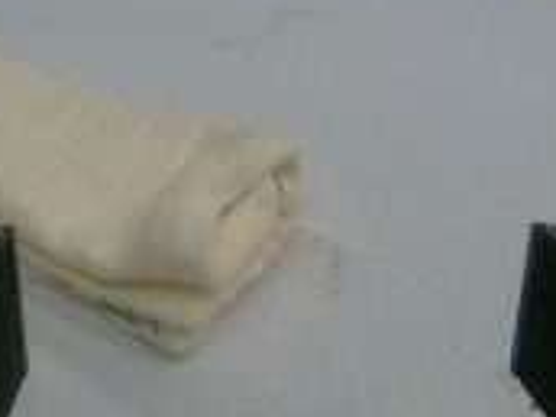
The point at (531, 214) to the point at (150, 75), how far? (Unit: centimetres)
~14.6 cm.
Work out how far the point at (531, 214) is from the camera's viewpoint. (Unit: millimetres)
~241 mm.
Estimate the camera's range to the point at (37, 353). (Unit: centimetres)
~17.1 cm.
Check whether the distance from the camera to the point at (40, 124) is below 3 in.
No.
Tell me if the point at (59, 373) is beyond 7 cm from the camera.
Yes.
